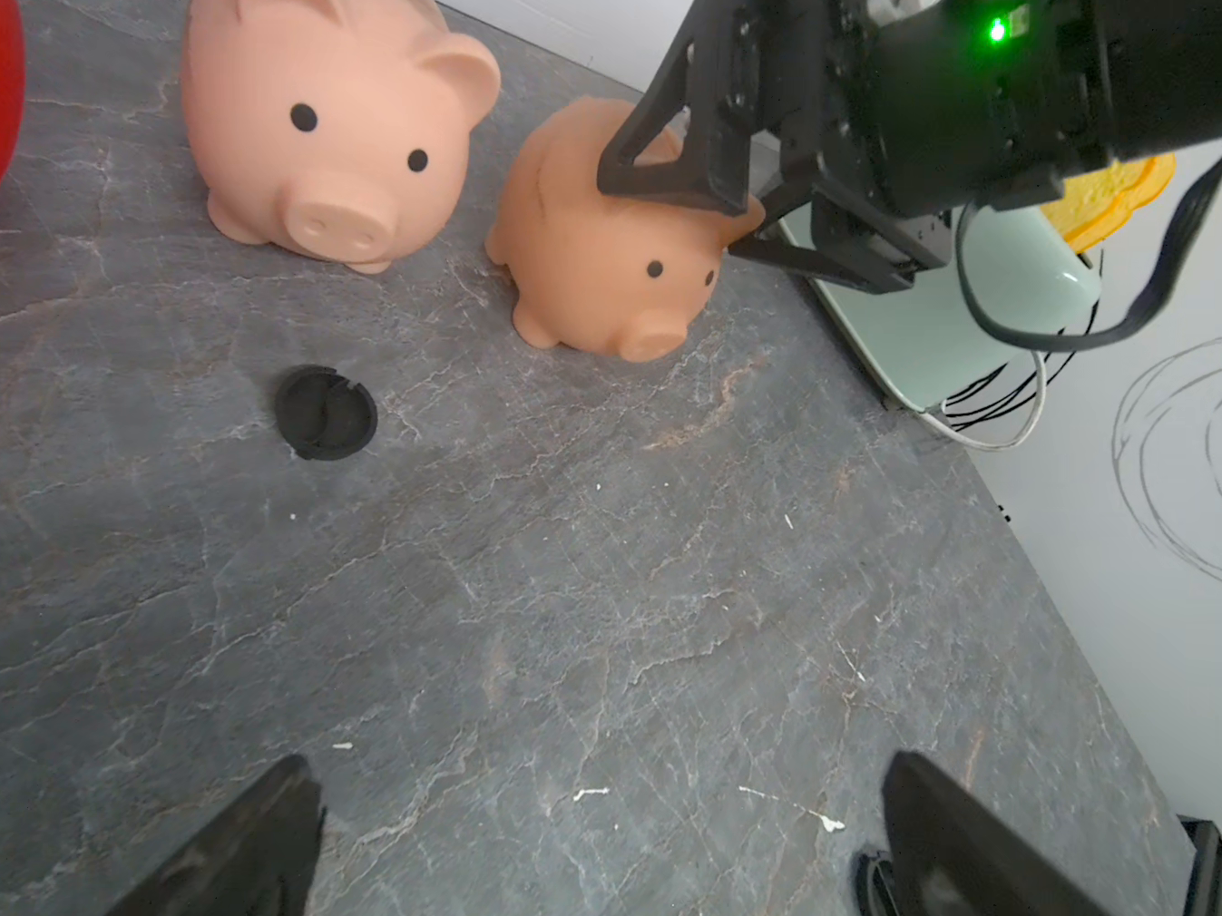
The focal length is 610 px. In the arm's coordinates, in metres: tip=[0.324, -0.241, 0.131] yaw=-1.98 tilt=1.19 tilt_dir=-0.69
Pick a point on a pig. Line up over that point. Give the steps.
Pig: at (336, 94)
Going straight down, the gripper lands at: (357, 831)
Offset right in the image ≈ -0.073 m
Offset up in the image ≈ 0.176 m
Image right, in the arm's axes = (cos(yaw), sin(yaw)) = (cos(-1.98), sin(-1.98)) = (-0.398, -0.917)
Image up, in the arm's axes = (-sin(yaw), cos(yaw)) = (0.917, -0.398)
Move = offset right · image right + offset up · image up = -0.073 · (-0.398, -0.917) + 0.176 · (0.917, -0.398) = (0.190, -0.003) m
New position = tip + move = (0.324, -0.241) + (0.190, -0.003) = (0.514, -0.244) m
Length of the move = √(0.190² + (-0.003)²) = 0.190 m
Lined up before the move (within 0.02 m)? 0.190 ≥ 0.02, so no
